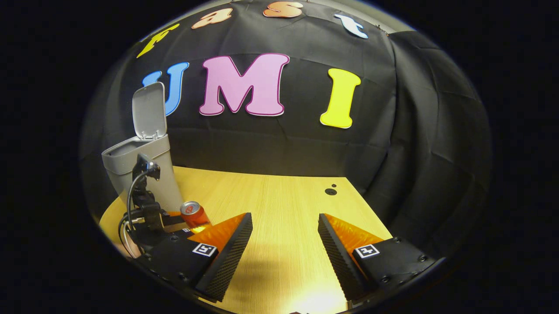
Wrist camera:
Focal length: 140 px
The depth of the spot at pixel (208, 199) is 47 centimeters.
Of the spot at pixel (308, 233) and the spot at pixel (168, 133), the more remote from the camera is the spot at pixel (168, 133).
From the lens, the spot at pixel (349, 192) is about 59 centimeters away.
